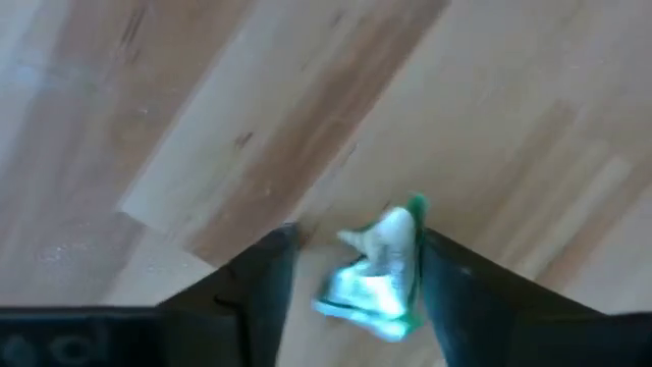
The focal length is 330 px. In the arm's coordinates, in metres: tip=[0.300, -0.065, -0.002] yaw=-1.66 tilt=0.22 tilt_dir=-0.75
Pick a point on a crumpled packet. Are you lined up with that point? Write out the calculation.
Crumpled packet: at (372, 280)
Going straight down, the gripper lands at: (358, 244)
Error right in the picture ≈ 0.003 m
Error up in the picture ≈ -0.009 m
Picture right, in the arm's axes = (cos(yaw), sin(yaw)) = (cos(-1.66), sin(-1.66)) = (-0.089, -0.996)
Picture up, in the arm's axes = (-sin(yaw), cos(yaw)) = (0.996, -0.089)
Move = error right × picture right + error up × picture up = 0.003 × (-0.089, -0.996) + (-0.009) × (0.996, -0.089) = (-0.009, -0.002) m
New position = tip + move = (0.300, -0.065) + (-0.009, -0.002) = (0.291, -0.067) m
Length of the move = √((-0.009)² + (-0.002)²) = 0.009 m
Lined up (within 0.02 m)? 0.009 < 0.02, so yes
